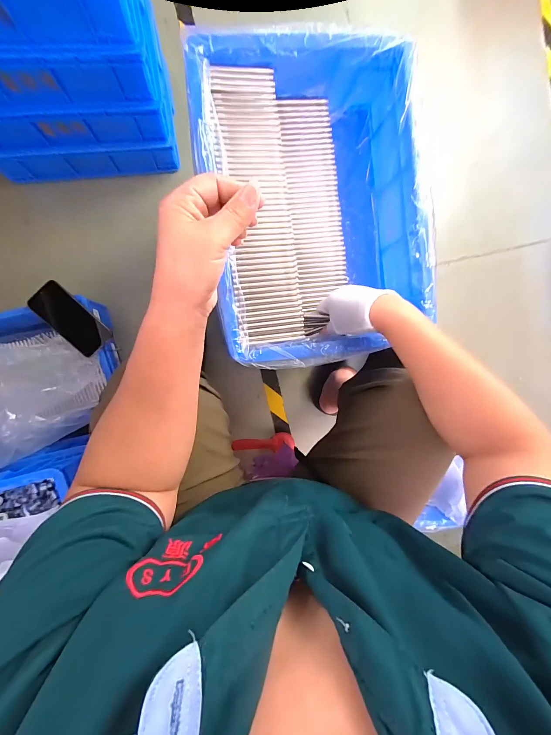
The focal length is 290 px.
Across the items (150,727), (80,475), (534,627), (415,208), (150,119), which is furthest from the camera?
(150,119)

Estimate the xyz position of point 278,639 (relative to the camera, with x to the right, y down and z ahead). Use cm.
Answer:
(0.2, 16.2, 17.5)

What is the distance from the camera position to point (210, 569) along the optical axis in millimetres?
192

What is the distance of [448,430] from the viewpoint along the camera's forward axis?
0.341 metres

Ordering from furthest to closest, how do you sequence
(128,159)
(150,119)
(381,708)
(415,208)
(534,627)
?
(128,159), (150,119), (415,208), (534,627), (381,708)

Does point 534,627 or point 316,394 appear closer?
point 534,627

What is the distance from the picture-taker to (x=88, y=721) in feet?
0.403

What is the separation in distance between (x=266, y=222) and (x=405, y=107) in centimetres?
24.5

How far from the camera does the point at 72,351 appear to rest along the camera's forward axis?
637 mm

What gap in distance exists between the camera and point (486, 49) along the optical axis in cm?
73.7

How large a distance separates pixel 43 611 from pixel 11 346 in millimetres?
667

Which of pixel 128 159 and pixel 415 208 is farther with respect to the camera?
pixel 128 159

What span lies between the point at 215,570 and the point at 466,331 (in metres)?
1.011

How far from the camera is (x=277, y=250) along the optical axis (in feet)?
1.373

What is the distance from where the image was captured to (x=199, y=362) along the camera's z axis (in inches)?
11.58

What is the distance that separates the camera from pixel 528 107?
0.771 meters

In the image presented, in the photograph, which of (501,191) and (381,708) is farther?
(501,191)

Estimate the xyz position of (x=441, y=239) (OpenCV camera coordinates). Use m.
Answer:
(0.481, -0.369, 0.850)

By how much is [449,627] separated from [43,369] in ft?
2.466

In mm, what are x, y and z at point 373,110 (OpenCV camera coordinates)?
(160, -419, 479)

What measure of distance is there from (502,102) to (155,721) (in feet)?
3.948

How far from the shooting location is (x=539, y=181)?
31.70 inches

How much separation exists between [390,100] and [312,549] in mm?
585
